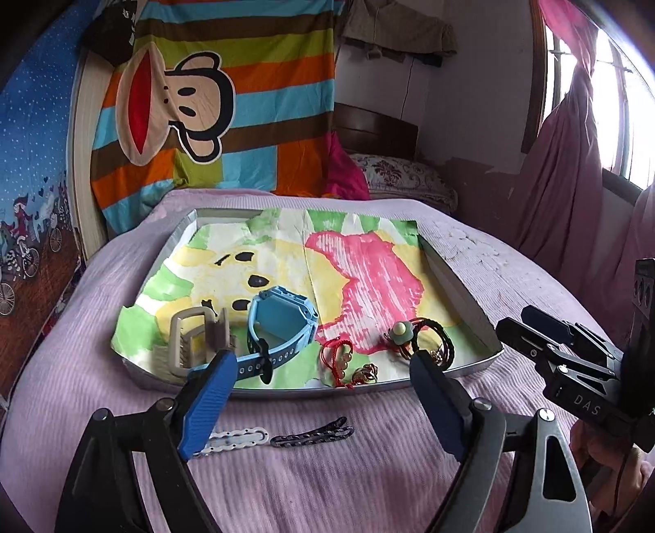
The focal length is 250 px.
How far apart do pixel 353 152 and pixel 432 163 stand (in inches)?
20.93

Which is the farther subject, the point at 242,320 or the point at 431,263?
the point at 431,263

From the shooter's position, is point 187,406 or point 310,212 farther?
point 310,212

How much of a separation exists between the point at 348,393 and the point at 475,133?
4.956ft

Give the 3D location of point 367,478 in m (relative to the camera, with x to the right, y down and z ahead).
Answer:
(0.029, 0.127, 0.129)

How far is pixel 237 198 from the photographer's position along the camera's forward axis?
0.420 metres

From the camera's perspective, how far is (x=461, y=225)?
19.03 inches

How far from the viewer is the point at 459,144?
1.162m

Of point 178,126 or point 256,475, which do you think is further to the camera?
point 178,126

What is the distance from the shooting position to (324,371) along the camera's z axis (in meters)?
0.198

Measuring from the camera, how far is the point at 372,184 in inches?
42.22

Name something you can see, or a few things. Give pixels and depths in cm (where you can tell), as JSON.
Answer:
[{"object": "green hair tie", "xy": [403, 333]}, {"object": "pink curtain", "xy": [572, 164]}, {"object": "dark hair clip", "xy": [312, 435], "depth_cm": 14.5}, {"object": "beige watch strap", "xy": [192, 336], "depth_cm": 18.6}, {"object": "blue watch", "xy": [282, 324], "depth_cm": 19.9}, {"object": "shallow silver tray", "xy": [470, 313], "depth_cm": 27.0}]

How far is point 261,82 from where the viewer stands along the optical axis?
1.008 m

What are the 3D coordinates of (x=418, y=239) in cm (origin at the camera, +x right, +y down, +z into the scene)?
(15.0, -7.3, 37.5)

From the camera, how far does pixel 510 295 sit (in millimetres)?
309

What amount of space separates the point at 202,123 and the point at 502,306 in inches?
54.29

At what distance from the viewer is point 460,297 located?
28.9 cm

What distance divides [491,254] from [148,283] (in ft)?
1.713
